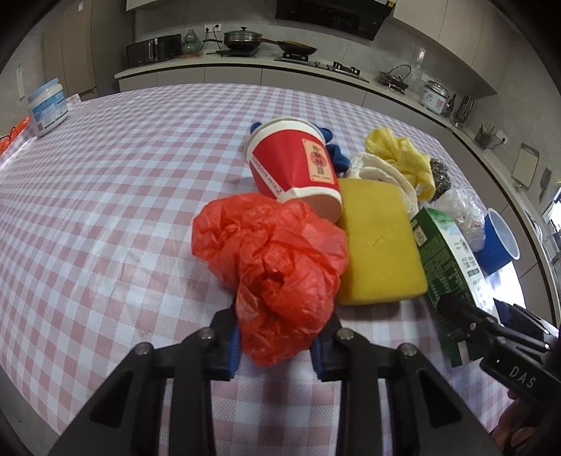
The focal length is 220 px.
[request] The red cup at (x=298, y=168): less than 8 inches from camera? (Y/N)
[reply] Y
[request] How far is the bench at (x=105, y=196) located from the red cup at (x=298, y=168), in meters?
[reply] around 0.19 meters
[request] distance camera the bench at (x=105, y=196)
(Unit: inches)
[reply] around 7 inches
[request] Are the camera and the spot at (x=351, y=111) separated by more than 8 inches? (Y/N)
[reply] Y
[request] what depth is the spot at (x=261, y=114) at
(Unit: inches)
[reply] around 12 inches
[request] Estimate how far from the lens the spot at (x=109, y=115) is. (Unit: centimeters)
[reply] around 30 centimeters
